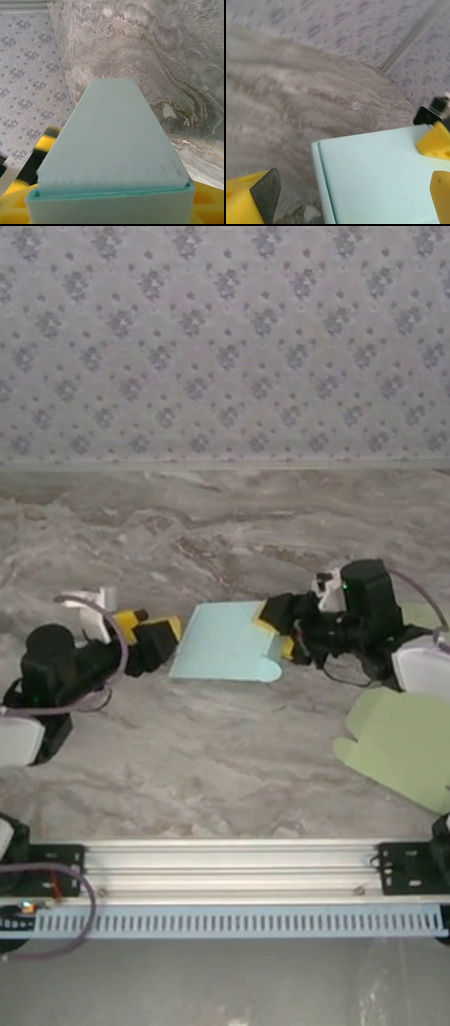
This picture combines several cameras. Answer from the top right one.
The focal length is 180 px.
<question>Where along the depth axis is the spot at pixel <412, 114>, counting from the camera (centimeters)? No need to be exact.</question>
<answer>65 centimeters</answer>
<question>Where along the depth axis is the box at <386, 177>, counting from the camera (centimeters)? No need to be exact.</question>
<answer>17 centimeters</answer>
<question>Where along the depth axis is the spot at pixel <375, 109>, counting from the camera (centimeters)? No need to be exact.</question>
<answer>51 centimeters</answer>
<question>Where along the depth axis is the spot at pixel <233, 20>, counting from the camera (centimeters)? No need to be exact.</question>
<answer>42 centimeters</answer>
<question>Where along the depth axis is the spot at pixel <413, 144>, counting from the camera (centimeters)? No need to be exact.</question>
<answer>21 centimeters</answer>
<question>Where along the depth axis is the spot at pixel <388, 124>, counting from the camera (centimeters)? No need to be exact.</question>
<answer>49 centimeters</answer>
